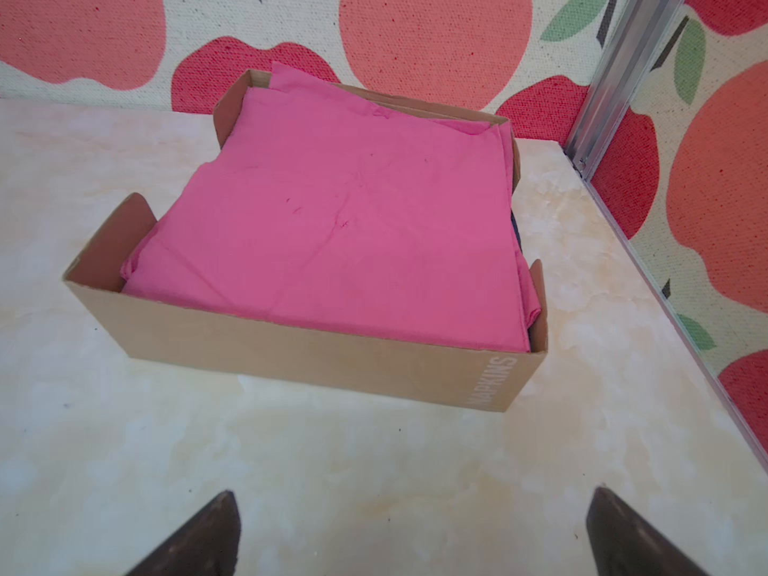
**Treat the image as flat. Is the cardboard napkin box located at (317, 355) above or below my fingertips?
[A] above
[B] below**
[A]

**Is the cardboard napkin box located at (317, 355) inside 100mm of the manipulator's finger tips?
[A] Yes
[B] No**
[A]

